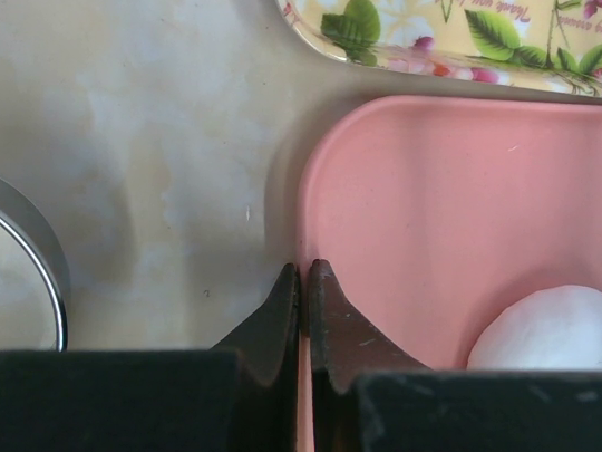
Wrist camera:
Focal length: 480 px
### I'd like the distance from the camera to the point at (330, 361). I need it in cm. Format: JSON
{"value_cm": 7.6}

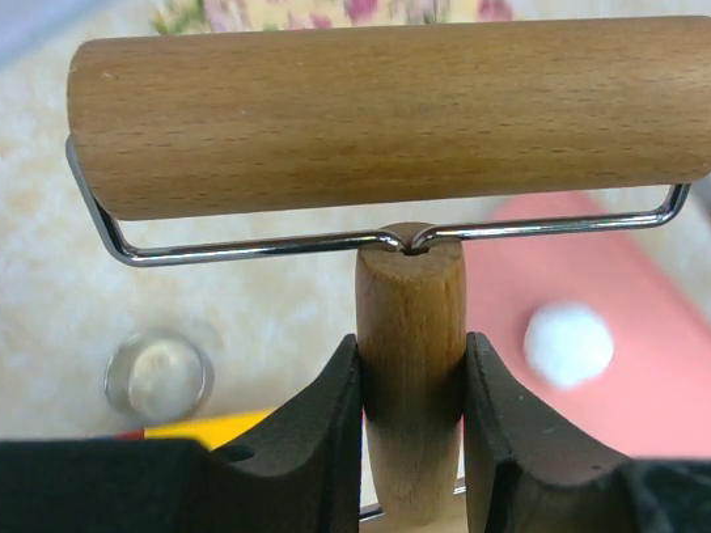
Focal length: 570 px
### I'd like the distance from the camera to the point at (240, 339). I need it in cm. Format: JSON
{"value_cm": 46.7}

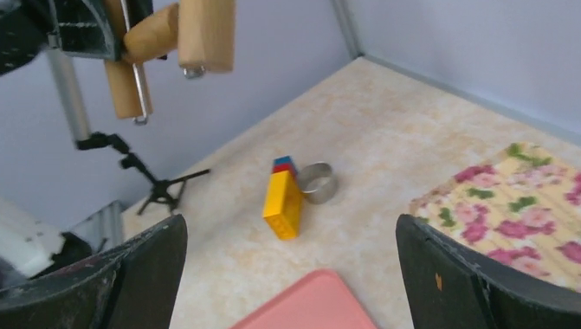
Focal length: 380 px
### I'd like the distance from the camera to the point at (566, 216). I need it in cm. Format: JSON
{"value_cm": 45.2}

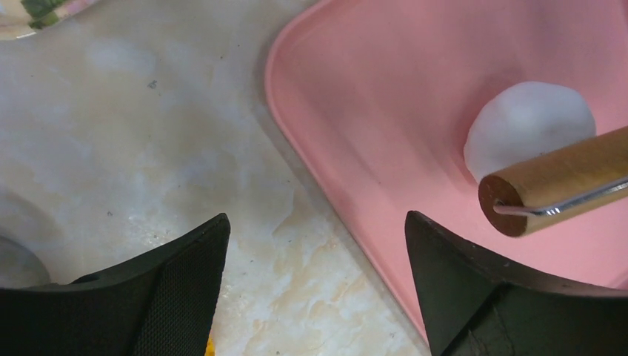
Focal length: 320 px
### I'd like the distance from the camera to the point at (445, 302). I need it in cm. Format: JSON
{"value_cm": 10.3}

